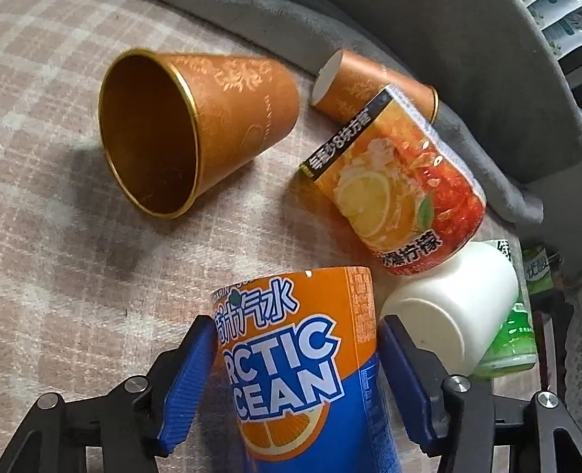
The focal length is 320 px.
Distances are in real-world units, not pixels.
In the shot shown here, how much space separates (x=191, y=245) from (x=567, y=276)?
1.19 metres

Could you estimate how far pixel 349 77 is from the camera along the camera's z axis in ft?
0.67

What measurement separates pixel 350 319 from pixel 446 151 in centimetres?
12.2

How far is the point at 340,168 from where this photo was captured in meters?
0.17

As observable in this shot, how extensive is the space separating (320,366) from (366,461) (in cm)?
3.8

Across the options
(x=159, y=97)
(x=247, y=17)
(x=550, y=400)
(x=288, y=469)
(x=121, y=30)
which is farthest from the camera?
(x=247, y=17)

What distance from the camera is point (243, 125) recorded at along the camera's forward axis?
12.3cm

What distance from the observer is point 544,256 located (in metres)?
0.60

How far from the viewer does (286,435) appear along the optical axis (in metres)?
0.09

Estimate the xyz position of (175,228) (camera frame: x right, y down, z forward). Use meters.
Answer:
(-0.056, -0.004, 0.151)

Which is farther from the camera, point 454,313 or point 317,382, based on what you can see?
point 454,313

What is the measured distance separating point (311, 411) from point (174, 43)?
0.23 metres

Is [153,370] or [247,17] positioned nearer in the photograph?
[153,370]

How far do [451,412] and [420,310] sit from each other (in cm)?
9.7

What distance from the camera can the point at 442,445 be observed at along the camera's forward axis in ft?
0.20

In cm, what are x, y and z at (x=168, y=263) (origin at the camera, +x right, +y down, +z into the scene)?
(-5.7, 1.3, 14.2)

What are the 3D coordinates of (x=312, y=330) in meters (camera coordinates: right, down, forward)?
(0.006, 0.028, 0.093)

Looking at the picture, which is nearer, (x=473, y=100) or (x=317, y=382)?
(x=317, y=382)

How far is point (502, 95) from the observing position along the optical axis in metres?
0.29

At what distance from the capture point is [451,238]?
16.0cm

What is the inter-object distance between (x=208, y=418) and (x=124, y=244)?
3.42 inches

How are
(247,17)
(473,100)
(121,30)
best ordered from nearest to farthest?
(121,30), (247,17), (473,100)

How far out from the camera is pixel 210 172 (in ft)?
0.38
